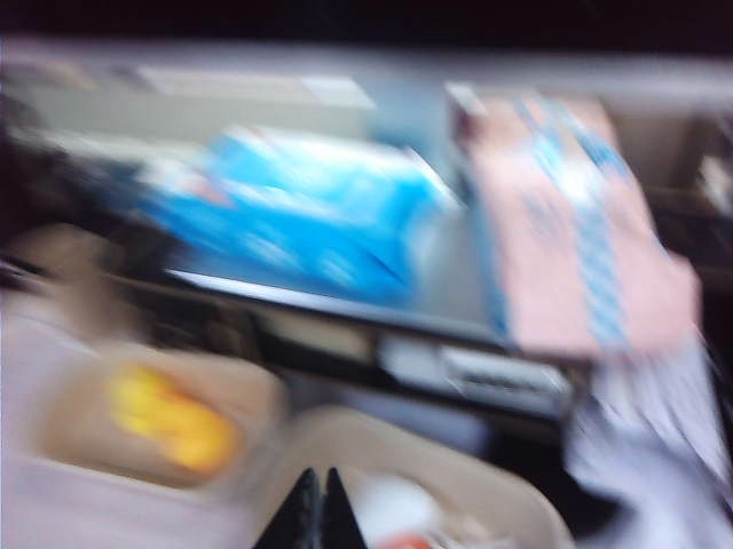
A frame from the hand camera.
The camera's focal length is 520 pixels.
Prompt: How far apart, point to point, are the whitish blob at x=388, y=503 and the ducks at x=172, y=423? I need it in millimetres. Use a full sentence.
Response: A straight line from the whitish blob at x=388, y=503 to the ducks at x=172, y=423 would be 169 millimetres long.

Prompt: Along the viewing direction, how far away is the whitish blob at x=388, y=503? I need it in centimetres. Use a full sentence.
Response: The distance from the camera to the whitish blob at x=388, y=503 is 37.2 centimetres.

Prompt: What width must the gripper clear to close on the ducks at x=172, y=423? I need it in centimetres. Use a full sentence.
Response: The estimated width of the ducks at x=172, y=423 is 4.9 centimetres.

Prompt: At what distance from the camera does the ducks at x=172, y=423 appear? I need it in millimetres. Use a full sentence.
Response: Measured from the camera, the ducks at x=172, y=423 is 387 millimetres away.

